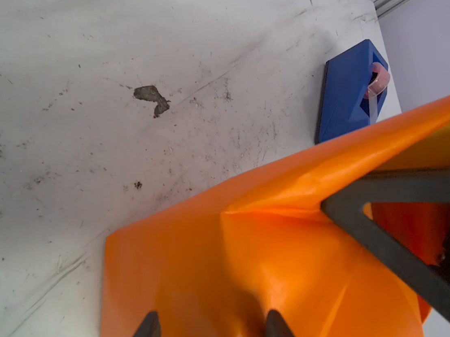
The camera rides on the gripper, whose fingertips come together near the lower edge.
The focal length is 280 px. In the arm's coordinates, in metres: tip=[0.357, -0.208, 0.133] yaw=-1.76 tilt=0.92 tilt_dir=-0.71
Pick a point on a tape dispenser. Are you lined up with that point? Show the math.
Tape dispenser: pixel (344, 96)
Where the gripper would land if lowered straight down: (211, 331)
Offset right in the image ≈ 0.268 m
Offset up in the image ≈ 0.218 m
Image right, in the arm's axes = (cos(yaw), sin(yaw)) = (cos(-1.76), sin(-1.76)) = (-0.188, -0.982)
Image up, in the arm's axes = (-sin(yaw), cos(yaw)) = (0.982, -0.188)
Move = offset right · image right + offset up · image up = 0.268 · (-0.188, -0.982) + 0.218 · (0.982, -0.188) = (0.164, -0.304) m
Goal = tip + move = (0.357, -0.208) + (0.164, -0.304) = (0.521, -0.512) m
Distance to move = √(0.164² + (-0.304)²) = 0.345 m
Lined up (within 0.02 m)? 0.345 ≥ 0.02, so no
